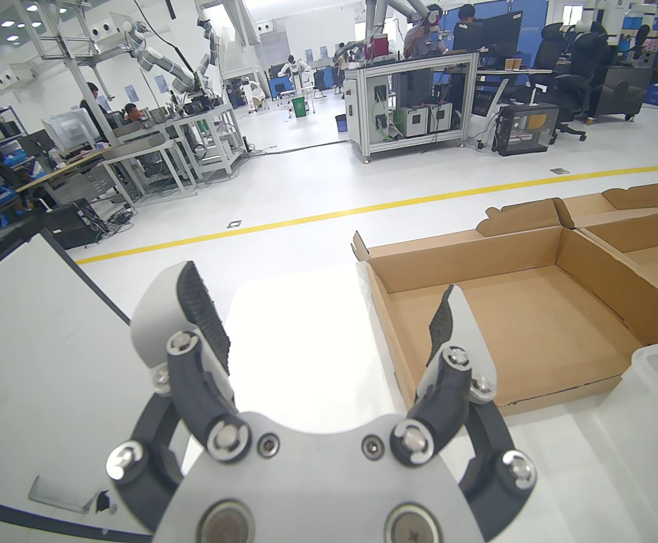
<question>How far is point <456, 392> from where the picture was taken (cm)? Use a full sentence.</question>
<answer>Point <456, 392> is at a depth of 7 centimeters.</answer>
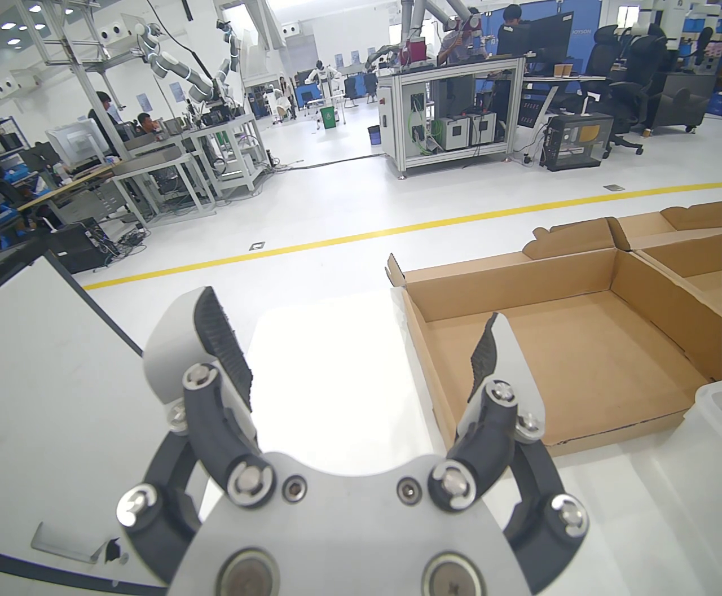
<question>How far is point <127, 171> from where the picture was taken (cm)? Use a full sentence.</question>
<answer>Point <127, 171> is at a depth of 299 centimeters.</answer>
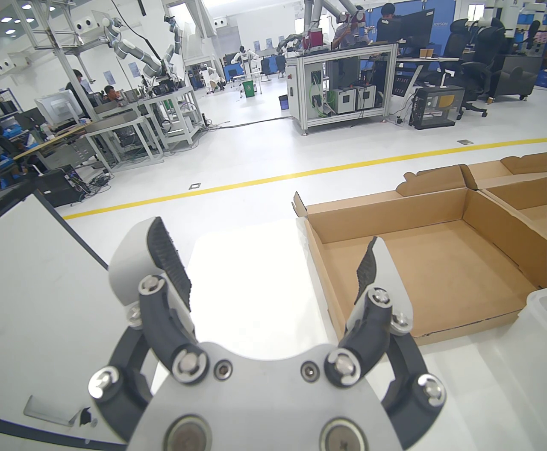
<question>How far is point <346, 296> from where the picture was taken (cm)? Use a full sentence.</question>
<answer>Point <346, 296> is at a depth of 31 centimeters.</answer>
